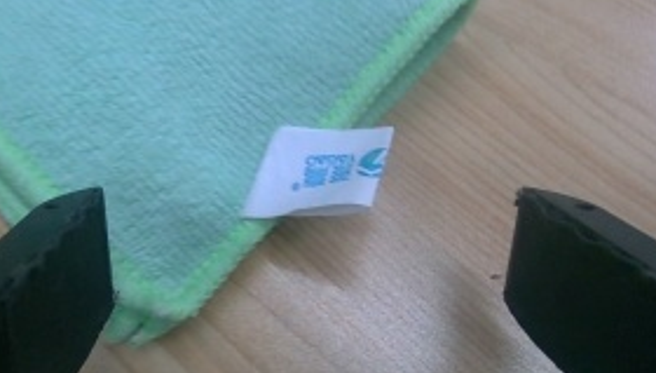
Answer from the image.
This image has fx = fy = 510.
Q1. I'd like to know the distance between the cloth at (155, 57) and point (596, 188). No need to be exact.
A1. The distance separating the cloth at (155, 57) and point (596, 188) is roughly 11 cm.

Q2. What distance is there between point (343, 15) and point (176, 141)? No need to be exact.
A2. Measured in 3D, the distance from point (343, 15) to point (176, 141) is 5 cm.

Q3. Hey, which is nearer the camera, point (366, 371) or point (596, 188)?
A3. Of point (596, 188) and point (366, 371), the one nearer the lens is point (366, 371).

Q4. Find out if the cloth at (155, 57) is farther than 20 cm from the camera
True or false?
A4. false

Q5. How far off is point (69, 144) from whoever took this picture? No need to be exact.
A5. Judging by eye, point (69, 144) is 12 cm from the camera.

